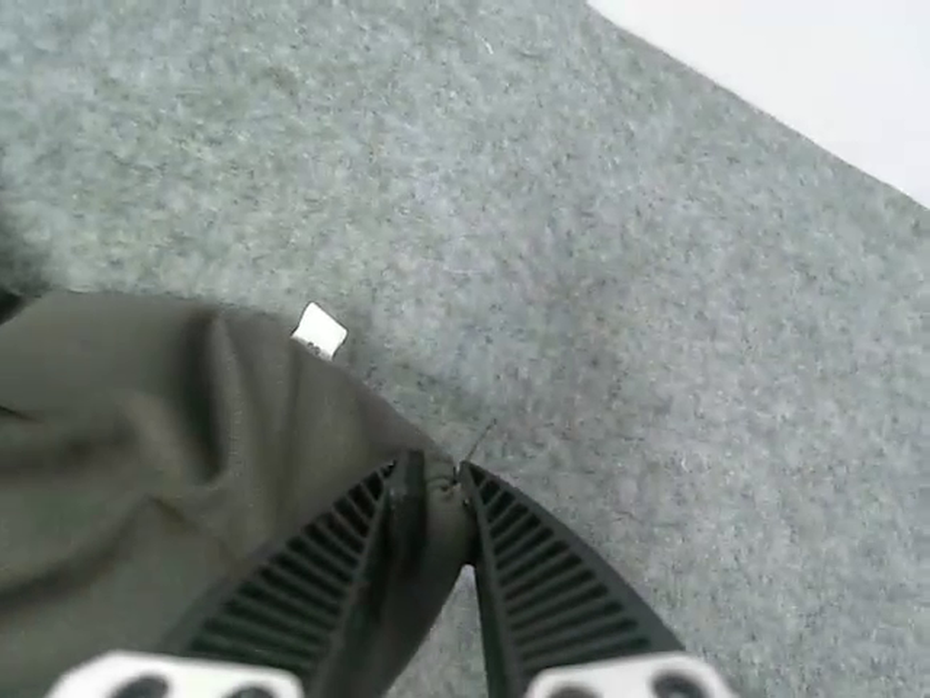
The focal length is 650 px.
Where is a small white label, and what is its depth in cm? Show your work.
Pixel: (321, 332)
Edges: (301, 318), (340, 345)
Span in the image = √((340 - 301)² + (345 - 318)²) = 47 px
Physical span ≈ 1.4 cm
Depth = focal length × physical span / span in the image = 650 × 1.4 / 47 = 19.4 cm
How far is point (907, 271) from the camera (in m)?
0.299
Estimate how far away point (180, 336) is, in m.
0.165
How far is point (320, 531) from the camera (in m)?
0.102
